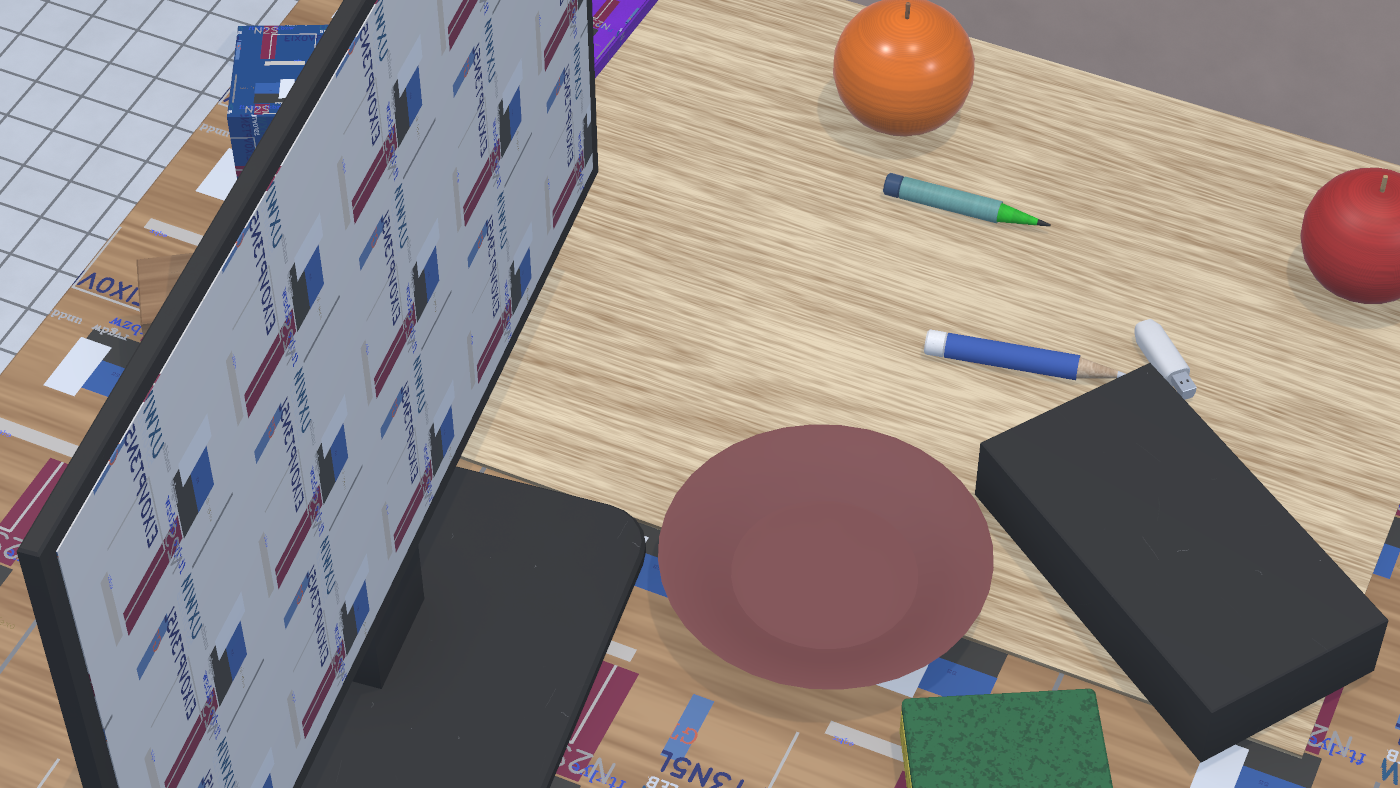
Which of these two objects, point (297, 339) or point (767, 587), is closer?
point (297, 339)

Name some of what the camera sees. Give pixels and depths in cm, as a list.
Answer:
- marker (1014, 356): 151.9 cm

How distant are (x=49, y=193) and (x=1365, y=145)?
127.8 cm

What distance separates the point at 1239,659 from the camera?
135.9 cm

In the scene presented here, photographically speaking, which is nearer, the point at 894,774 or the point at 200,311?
the point at 200,311

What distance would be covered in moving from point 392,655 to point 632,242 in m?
0.30

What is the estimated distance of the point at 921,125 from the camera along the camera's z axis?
1608 mm

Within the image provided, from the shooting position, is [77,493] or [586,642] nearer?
[77,493]

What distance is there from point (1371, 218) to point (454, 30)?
524mm

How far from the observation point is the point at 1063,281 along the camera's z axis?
5.146ft

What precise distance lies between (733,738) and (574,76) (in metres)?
0.32

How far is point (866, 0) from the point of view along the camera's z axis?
2084 millimetres

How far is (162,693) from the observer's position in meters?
1.08

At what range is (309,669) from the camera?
1244 mm

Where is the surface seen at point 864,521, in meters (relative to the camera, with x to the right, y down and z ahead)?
(0.080, 0.062, 1.458)

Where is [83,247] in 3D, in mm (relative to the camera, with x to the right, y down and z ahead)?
(-554, -132, 2692)

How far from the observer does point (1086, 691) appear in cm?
137.0

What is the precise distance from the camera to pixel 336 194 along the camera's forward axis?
1139 mm
